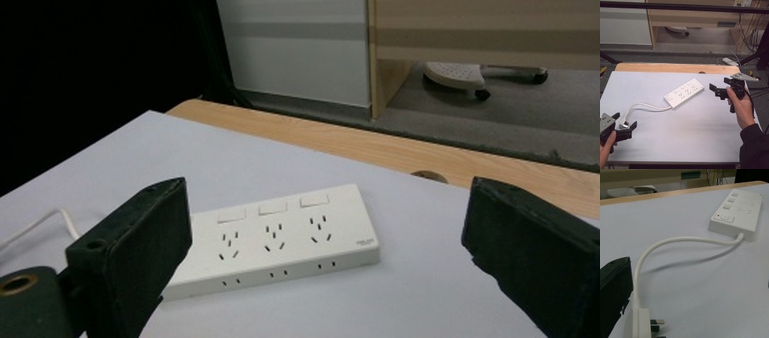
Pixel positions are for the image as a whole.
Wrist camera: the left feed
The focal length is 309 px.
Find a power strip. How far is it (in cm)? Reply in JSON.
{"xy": [273, 244], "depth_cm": 28.6}
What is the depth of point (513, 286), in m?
0.076
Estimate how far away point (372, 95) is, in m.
1.505
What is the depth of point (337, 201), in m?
0.313
